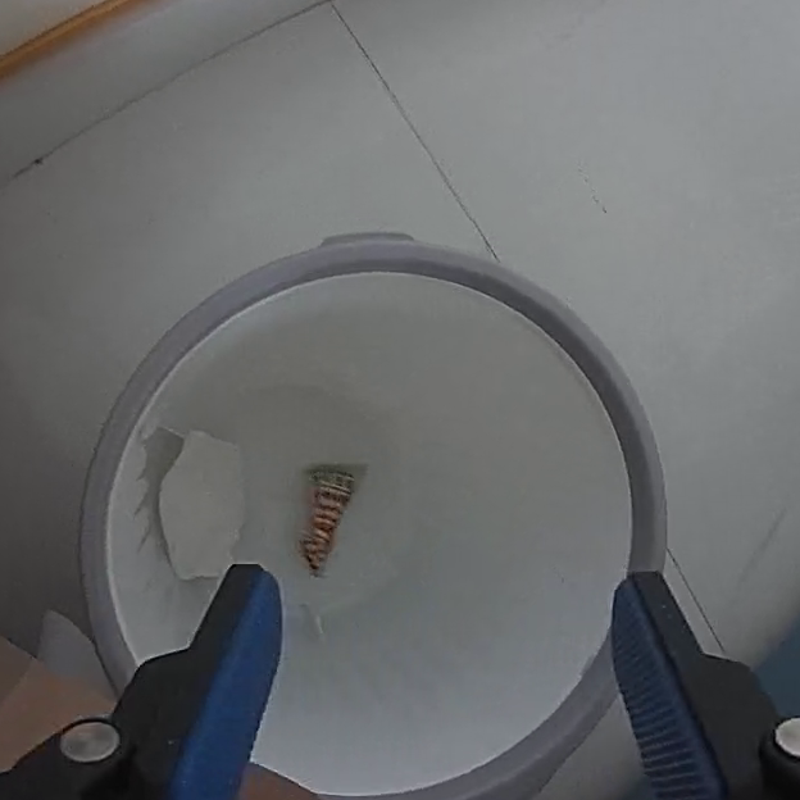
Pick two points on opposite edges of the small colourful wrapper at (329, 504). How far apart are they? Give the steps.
Real size ~ 6.1 cm
Opposite edges: (323, 569), (334, 464)
Size in pixels = sqrt((334 - 323)**2 + (569 - 464)**2) = 106 px
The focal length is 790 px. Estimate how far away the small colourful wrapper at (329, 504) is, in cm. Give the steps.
Distance from the camera = focal length * real size / size in pixels = 790 * 6.1 / 106 = 45.5 cm
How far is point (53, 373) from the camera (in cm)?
43.3
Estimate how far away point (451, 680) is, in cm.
31.1
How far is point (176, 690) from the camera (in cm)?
8.8
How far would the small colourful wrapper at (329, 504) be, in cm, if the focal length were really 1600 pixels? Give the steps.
Distance from the camera = focal length * real size / size in pixels = 1600 * 6.1 / 106 = 92.1 cm
